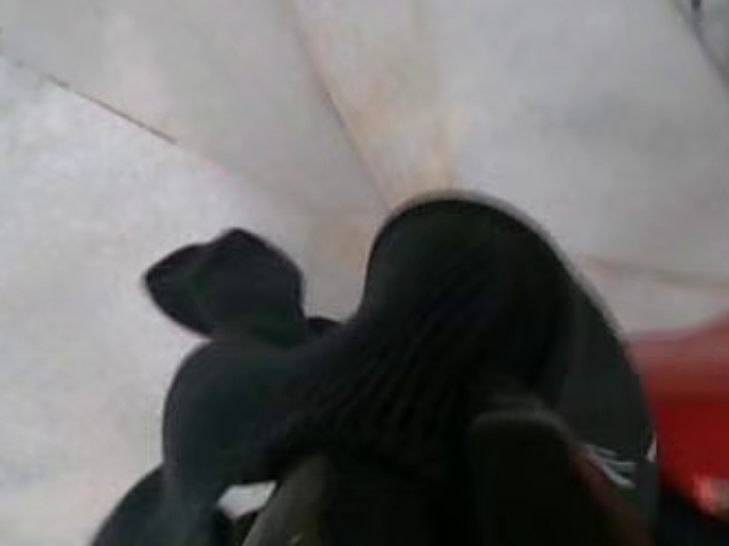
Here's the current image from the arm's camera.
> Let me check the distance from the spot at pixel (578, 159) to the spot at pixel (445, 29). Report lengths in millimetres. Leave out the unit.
134
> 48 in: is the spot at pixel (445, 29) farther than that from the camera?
No
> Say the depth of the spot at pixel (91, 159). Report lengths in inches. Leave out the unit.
25.0
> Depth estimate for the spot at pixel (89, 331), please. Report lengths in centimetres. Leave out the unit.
61.8
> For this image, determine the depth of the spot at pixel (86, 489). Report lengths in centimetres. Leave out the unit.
60.2
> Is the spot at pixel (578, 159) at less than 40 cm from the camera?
No
